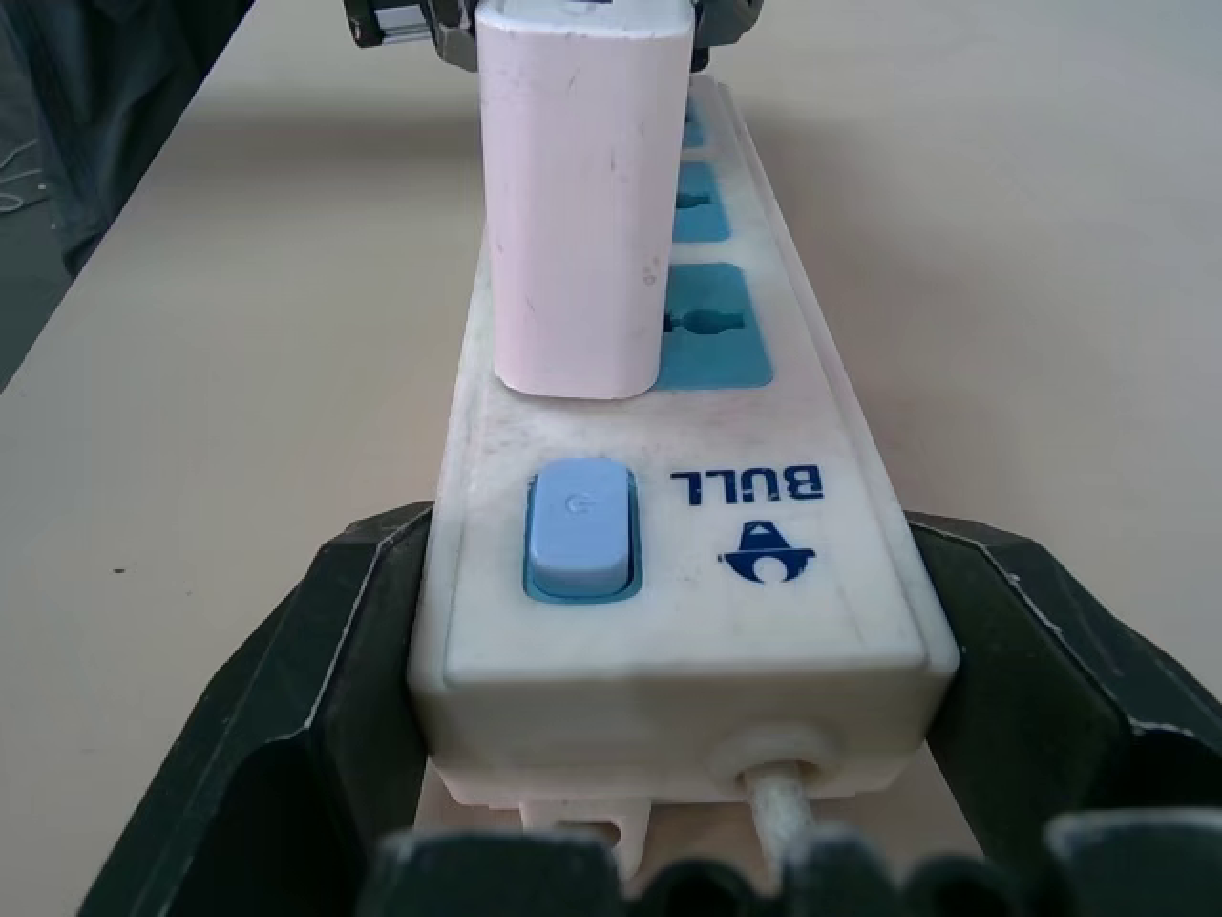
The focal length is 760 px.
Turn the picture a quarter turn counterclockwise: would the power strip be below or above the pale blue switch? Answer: above
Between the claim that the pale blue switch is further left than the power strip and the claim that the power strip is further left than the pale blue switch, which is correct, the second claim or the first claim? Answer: the first claim
